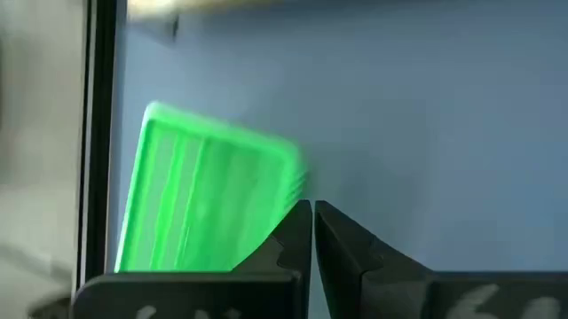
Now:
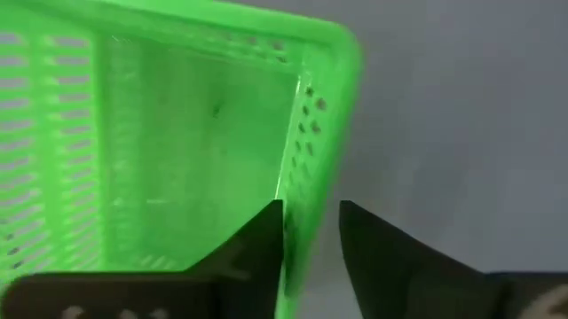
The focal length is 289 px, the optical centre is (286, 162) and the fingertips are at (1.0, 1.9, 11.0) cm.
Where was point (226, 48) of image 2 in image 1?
[255, 152]
